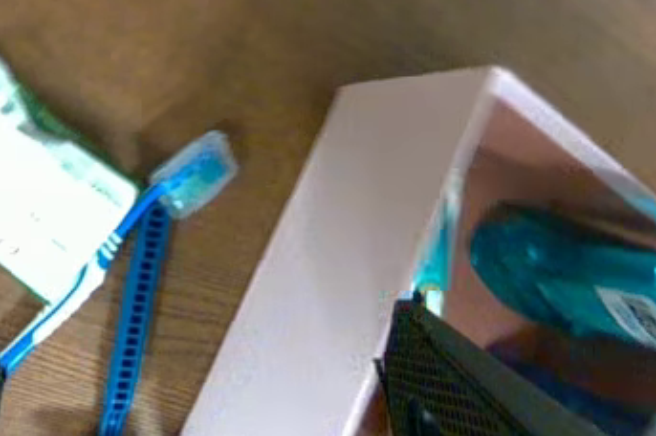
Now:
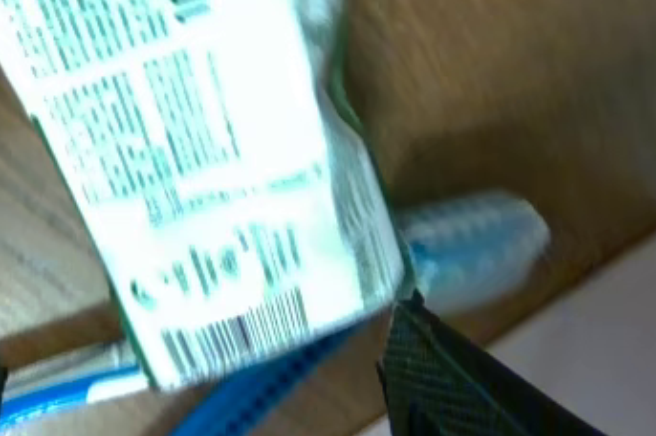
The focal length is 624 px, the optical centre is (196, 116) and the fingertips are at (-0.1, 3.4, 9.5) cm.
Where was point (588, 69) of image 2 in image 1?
[205, 54]
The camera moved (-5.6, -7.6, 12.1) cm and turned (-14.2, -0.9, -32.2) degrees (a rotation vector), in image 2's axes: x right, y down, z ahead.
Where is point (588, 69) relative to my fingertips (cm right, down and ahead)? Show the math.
In image 1: (205, 54)
Lens distortion: small
Without the rotation = (205, 54) rotated by (14.2, 0.9, 32.2) degrees = (293, -83)
Disparity in x = 293 - 588 = -295 px
Pixels from centre = 293 - 196 = 97 px
Depth = (focal length × move right - pixels from centre × move ahead) / disparity = (624 × (-5.6) - 97 × 12.1) / (-295) = (-3494.4 - 1173.7) / (-295) = -4668.1 / (-295) = 15.8 cm
Right of the camera = (x - centre x) × depth / focal length = (588 - 196) × 15.8 / 624 = 9.9 cm
Down from the camera = (y - centre y) × depth / focal length = (69 - 116) × 15.8 / 624 = -1.2 cm
Offset = (right, down, depth) - fingertips = (9.9, -1.2, 15.8) - (-0.1, 3.4, 9.5) = (10.0, -4.6, 6.3) cm
Would closing now pinch that exact spot? no
